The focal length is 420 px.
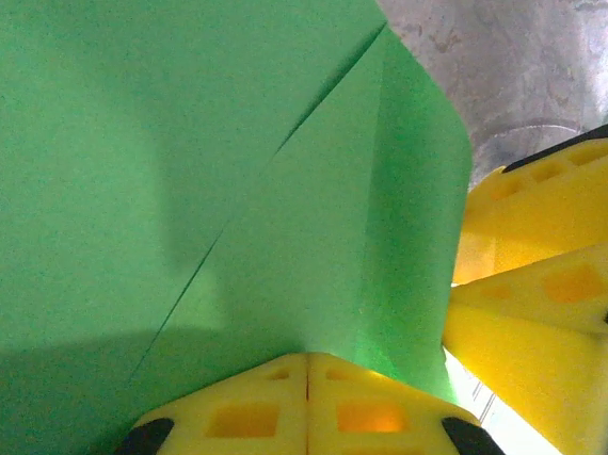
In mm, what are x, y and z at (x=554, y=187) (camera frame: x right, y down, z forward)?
(69, -11, 115)

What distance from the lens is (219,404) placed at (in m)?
0.070

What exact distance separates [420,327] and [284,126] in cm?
6.0

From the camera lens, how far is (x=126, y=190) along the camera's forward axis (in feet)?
0.189

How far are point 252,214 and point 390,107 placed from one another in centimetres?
3.9

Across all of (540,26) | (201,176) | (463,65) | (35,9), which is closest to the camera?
(35,9)

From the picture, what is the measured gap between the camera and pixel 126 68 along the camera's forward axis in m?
0.054

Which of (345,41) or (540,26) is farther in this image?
(540,26)

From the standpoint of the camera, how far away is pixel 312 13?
7.3 centimetres

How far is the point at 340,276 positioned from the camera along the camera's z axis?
0.313 feet

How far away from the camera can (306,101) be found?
78mm

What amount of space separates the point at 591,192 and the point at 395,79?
0.068 metres

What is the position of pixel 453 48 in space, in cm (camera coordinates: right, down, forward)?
(4.0, -4.8, 11.1)

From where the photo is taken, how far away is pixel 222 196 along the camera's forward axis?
0.069 m

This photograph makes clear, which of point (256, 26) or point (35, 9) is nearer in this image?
point (35, 9)

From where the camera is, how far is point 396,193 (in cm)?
9.3

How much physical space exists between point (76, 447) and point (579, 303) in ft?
0.287

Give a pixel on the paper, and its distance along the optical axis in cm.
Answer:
(166,156), 6.1 cm
